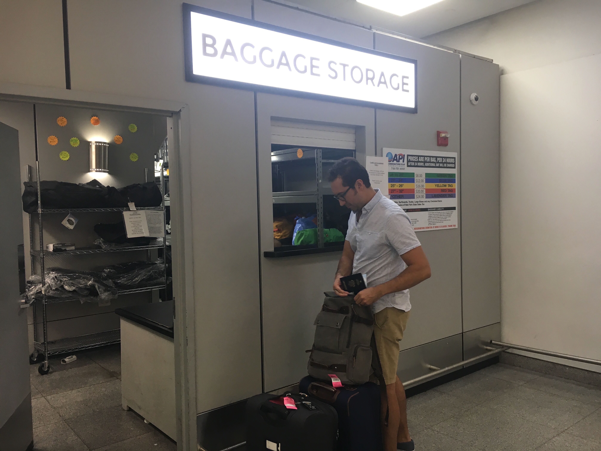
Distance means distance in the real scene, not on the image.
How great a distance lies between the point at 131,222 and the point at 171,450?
246cm

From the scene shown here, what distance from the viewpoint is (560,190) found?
3607 millimetres

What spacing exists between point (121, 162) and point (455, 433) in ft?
13.4

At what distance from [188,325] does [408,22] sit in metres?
3.56

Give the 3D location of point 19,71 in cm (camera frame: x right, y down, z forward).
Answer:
(-116, -63, 182)

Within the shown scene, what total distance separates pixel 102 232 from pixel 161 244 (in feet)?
1.95

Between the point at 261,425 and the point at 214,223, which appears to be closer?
the point at 261,425

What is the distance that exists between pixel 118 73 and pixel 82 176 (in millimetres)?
2863

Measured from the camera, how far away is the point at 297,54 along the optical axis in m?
2.58

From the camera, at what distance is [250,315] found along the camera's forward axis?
2469 mm

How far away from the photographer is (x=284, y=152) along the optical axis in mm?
2992

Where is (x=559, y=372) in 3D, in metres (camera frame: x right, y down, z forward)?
(2.11, 1.20, 3.61)

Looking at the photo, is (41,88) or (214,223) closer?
(41,88)

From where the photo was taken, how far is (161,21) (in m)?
2.13

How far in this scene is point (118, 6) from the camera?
2.02m

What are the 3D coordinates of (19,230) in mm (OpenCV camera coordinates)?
(-1614, 31, 2535)

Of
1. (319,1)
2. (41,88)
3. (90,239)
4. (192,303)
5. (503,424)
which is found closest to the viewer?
(41,88)

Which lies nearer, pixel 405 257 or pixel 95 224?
pixel 405 257

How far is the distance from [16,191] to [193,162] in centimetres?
110

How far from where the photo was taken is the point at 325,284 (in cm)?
282

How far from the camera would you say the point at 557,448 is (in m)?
2.50

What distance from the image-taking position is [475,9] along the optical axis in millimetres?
3943

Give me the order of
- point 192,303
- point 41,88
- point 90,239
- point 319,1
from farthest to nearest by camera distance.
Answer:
point 90,239
point 319,1
point 192,303
point 41,88
